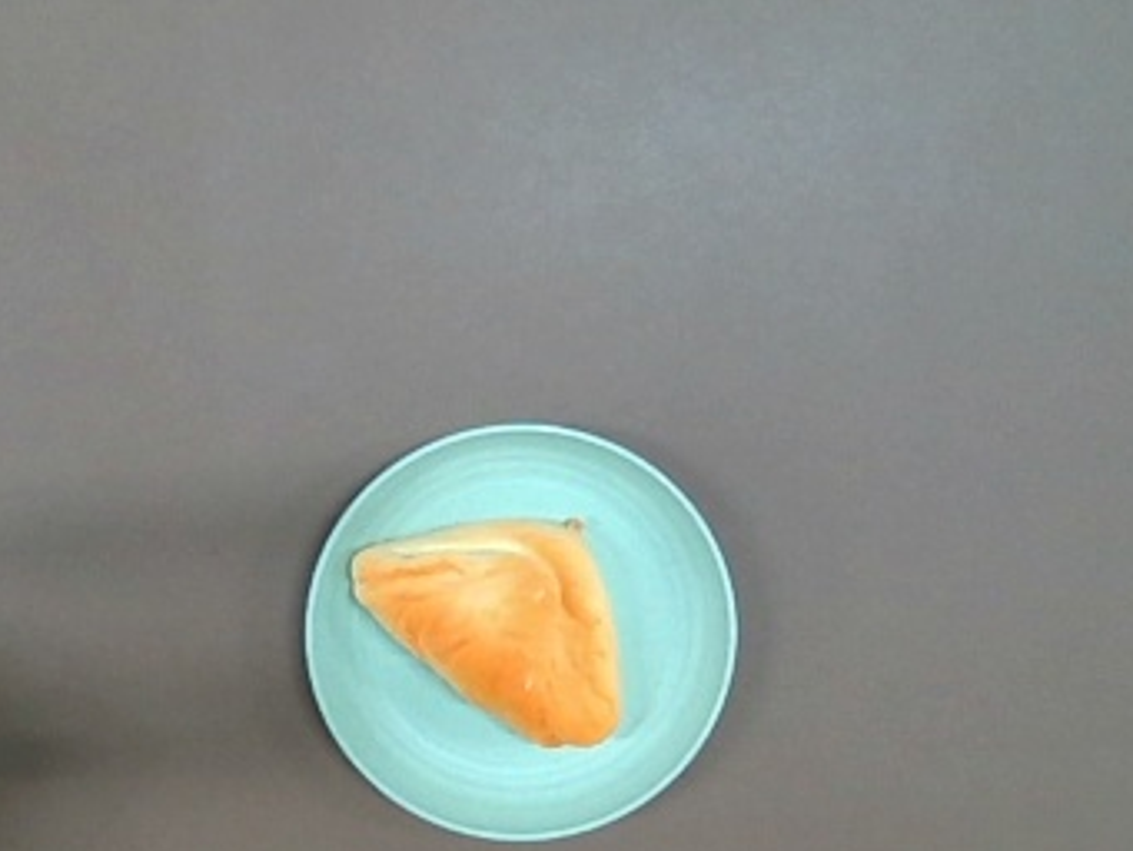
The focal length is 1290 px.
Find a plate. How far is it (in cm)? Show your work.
Location: (453, 766)
Edge pixels: (307, 633), (735, 633)
Span in pixels = 735 - 307 = 428 px
Actual span: about 20.2 cm
Distance from the camera = focal length * actual span / span in pixels = 1290 * 20.2 / 428 = 60.9 cm
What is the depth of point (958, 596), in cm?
61.3
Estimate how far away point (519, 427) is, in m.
0.598
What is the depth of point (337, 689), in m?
0.610
